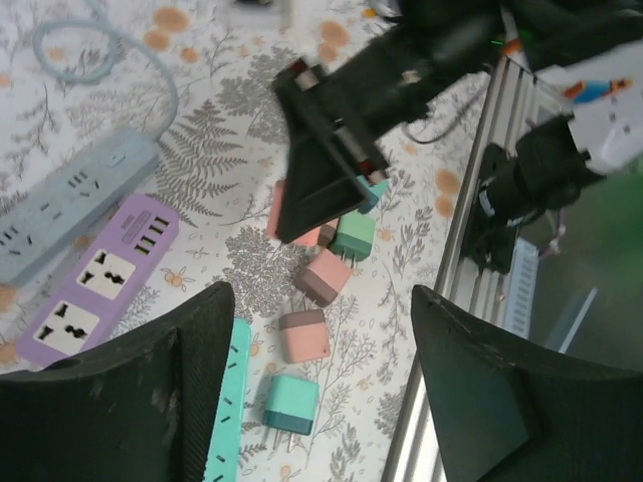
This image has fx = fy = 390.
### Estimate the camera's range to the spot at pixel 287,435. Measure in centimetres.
35.6

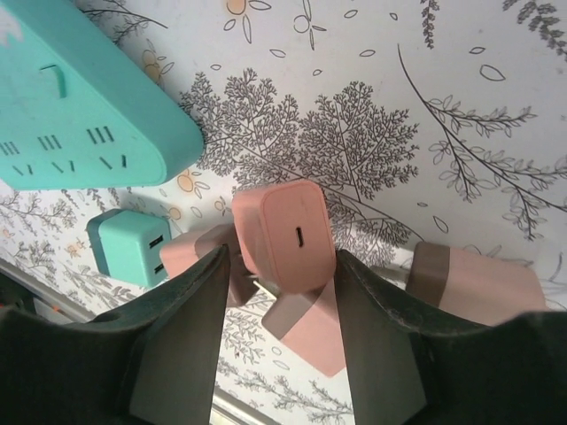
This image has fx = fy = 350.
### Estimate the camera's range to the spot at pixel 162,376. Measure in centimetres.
6.9

